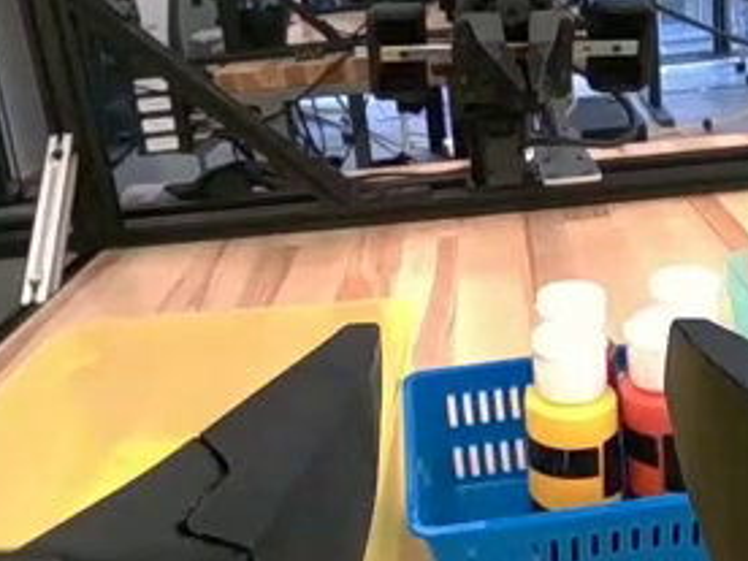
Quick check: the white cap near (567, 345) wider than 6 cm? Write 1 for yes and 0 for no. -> 0
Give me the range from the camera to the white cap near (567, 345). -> 311 mm
